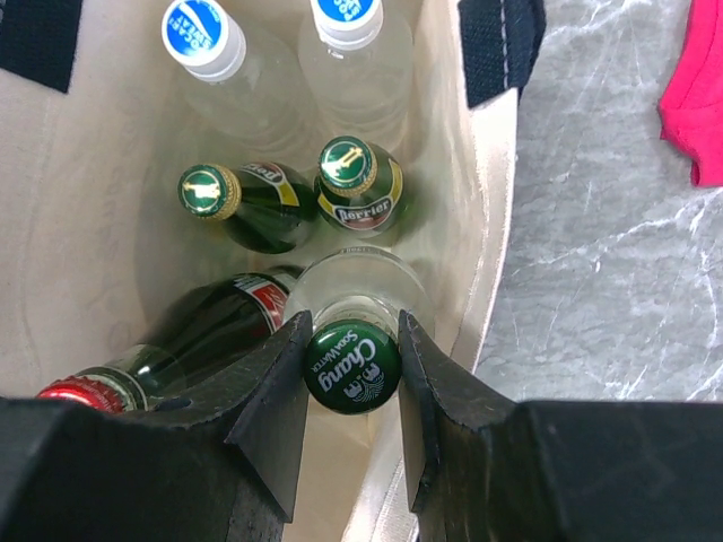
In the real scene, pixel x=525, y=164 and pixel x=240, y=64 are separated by 10 in, point to point.
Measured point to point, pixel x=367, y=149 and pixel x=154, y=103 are 4 in apart.
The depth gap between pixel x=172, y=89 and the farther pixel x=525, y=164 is 6 in.
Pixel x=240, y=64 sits 8 in from the camera.
